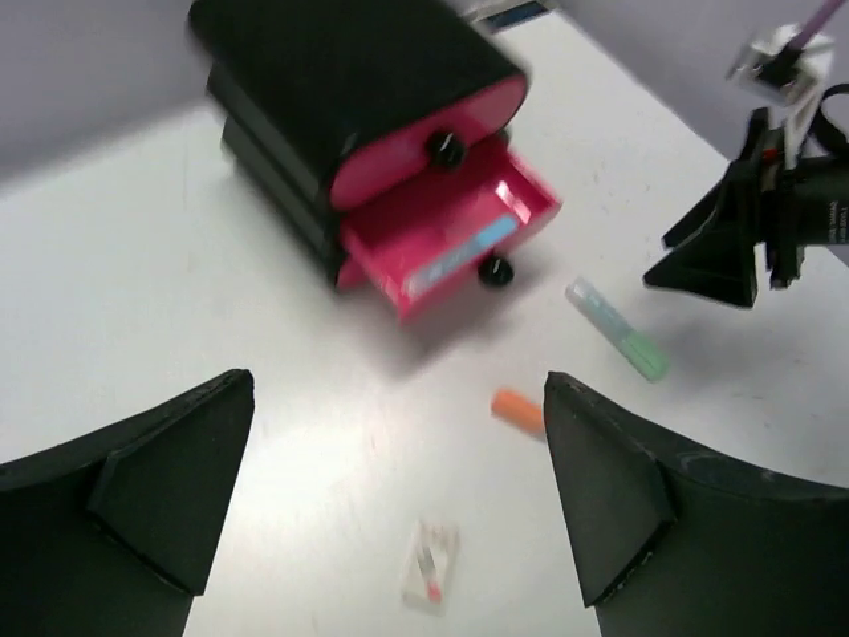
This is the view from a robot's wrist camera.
Operator: What distance lies between the pale green marker at (644, 354) and the tips of the gripper?
Robot: 405 mm
Operator: Left or right: which way must the jaws travel to line up with the small white eraser block at (431, 560)?
Robot: right
Operator: Estimate how much forward motion is left before the fingertips draw even with the small white eraser block at (431, 560).
Robot: 29 mm
